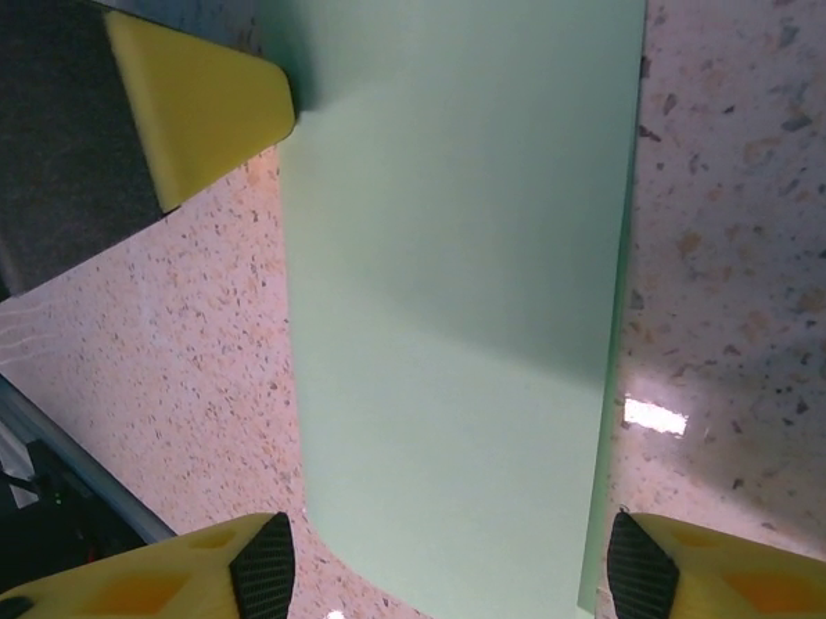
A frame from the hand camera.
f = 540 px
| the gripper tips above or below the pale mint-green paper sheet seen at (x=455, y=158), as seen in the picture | below |
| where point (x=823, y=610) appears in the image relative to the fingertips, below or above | below |
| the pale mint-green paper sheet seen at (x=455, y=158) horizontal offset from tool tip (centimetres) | right by 0.1 |
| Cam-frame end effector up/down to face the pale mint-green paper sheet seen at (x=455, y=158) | up |
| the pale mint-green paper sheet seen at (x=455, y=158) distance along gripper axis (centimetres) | 5.1 |
